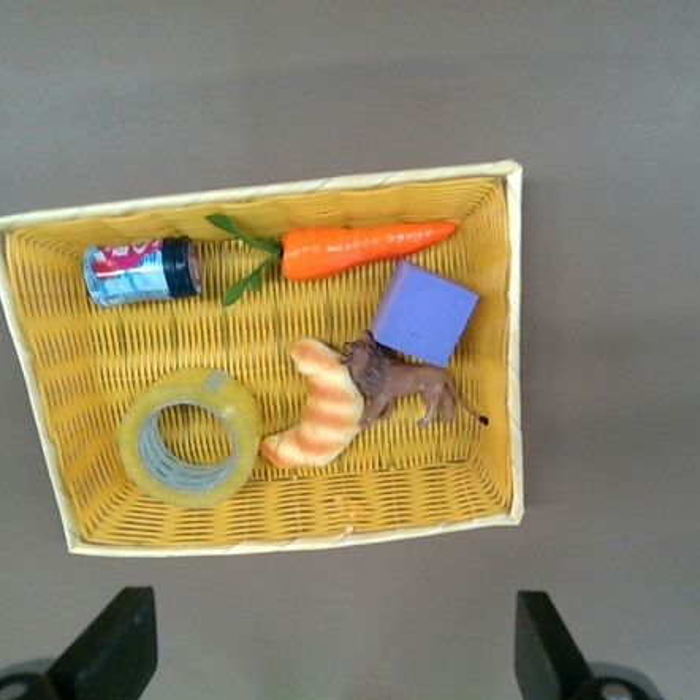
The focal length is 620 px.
- Along the line the hand is pointing, how far ahead of the fingertips does the tape lie?
(A) 35 cm
(B) 66 cm
- A
- Looking down the gripper's axis, how far ahead of the tips is the purple block?
(A) 119 cm
(B) 61 cm
(C) 31 cm
- C
- In this image, is the yellow basket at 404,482 less than 20 cm from the tips of the fingers?
(A) No
(B) Yes
- A
- how to center the jaws on the small can? left or right, up or down, how much
(A) right: 15 cm, up: 11 cm
(B) left: 15 cm, up: 11 cm
(C) left: 15 cm, down: 11 cm
(D) right: 15 cm, down: 11 cm
- B
- Along the gripper's forward direction, how far do the fingertips have left to the small can?
(A) 67 cm
(B) 31 cm
(C) 21 cm
(D) 46 cm
- B
- Is 15 cm more than the distance from the fingertips to the carrot at 317,252?
(A) No
(B) Yes
- A
- What up/down adjustment of the end effector, in its own frame, centers it on the purple block?
(A) down: 7 cm
(B) up: 7 cm
- B
